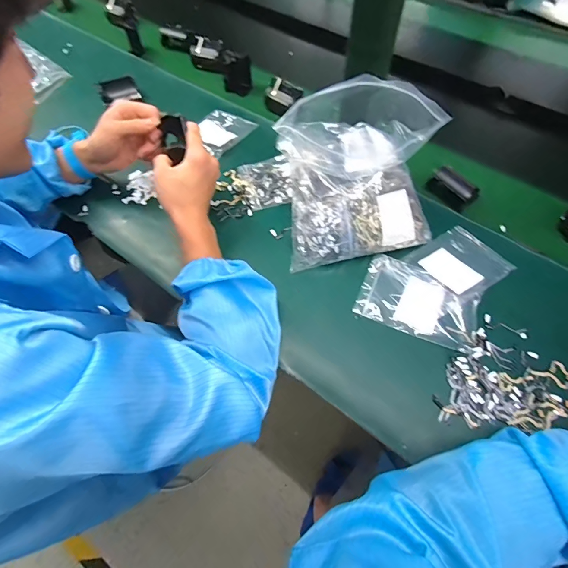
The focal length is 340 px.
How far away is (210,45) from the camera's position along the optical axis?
0.721 m

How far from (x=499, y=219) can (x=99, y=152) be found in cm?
60.5

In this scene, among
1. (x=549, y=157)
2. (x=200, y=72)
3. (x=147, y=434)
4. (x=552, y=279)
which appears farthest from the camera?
(x=200, y=72)

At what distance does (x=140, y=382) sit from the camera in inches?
10.81

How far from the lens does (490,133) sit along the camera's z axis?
0.670 meters

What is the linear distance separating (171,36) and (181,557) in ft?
4.288

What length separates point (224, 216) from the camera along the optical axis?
531 millimetres

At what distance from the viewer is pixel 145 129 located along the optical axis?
19.40 inches

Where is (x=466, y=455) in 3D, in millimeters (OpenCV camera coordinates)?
(168, 159, 317)

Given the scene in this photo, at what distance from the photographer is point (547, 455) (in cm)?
30.5

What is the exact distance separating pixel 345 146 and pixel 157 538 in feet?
3.598

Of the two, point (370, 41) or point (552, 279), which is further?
point (552, 279)

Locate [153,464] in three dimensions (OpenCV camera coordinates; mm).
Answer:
(-103, 142, 271)

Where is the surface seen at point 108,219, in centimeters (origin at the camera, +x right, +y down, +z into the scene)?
(-27.3, -10.0, 53.5)

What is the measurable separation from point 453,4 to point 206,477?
1427 mm

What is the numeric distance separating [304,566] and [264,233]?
1.275 feet

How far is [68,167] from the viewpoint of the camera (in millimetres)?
521

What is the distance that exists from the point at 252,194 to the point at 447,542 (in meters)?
0.478

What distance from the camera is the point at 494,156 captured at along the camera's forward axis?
67.9 cm

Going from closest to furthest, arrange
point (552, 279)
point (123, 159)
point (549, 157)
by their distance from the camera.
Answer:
point (552, 279) < point (123, 159) < point (549, 157)

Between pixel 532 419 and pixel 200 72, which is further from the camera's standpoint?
pixel 200 72

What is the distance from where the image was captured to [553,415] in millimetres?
382
